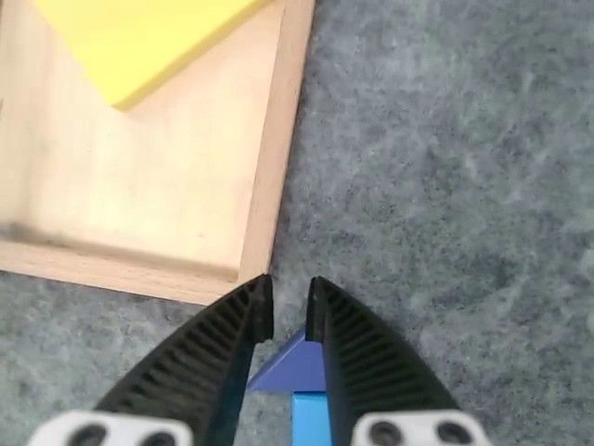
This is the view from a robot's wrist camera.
please estimate depth for the surface at (314, 165)
Give it in mm.
156 millimetres
Work out how far the surface at (143, 80) is from the surface at (400, 379). Give it in mm.
123 millimetres
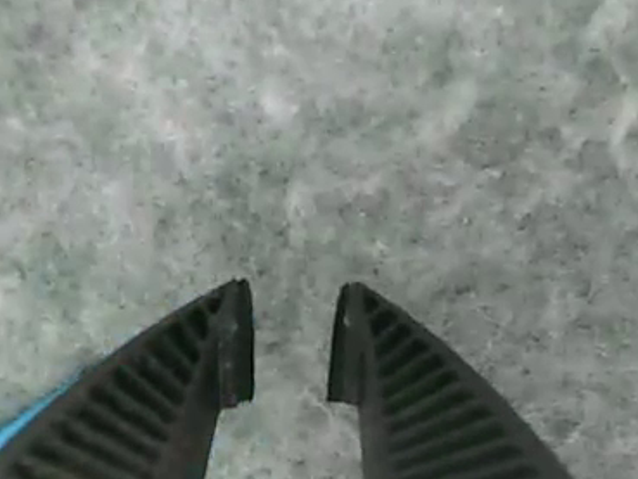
please estimate depth for the surface at (547, 338)
Give it in mm.
148 millimetres
Work out how far the surface at (438, 184) is from the surface at (118, 474). Give it in mm.
76 millimetres
